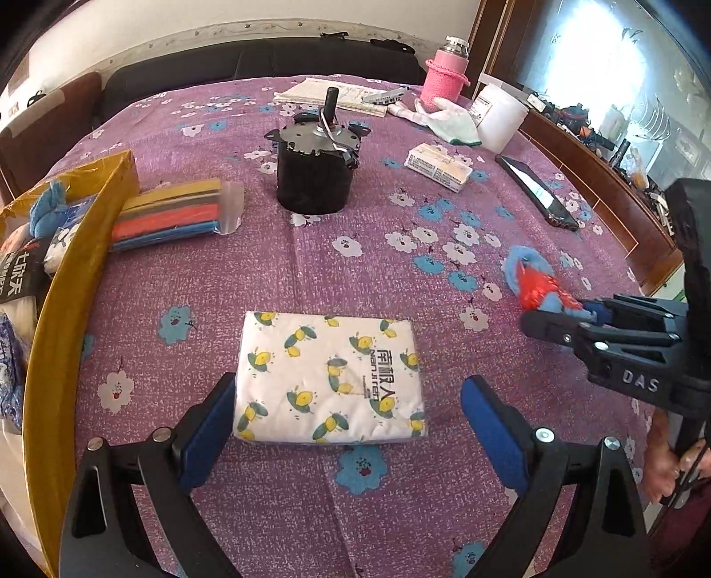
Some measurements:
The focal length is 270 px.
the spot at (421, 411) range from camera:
9.7 cm.
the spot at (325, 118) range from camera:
15.8 cm.
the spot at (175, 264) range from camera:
14.4 cm.
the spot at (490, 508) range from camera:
9.3 cm.
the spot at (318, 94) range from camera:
39.0 cm.
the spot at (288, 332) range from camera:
10.6 cm.
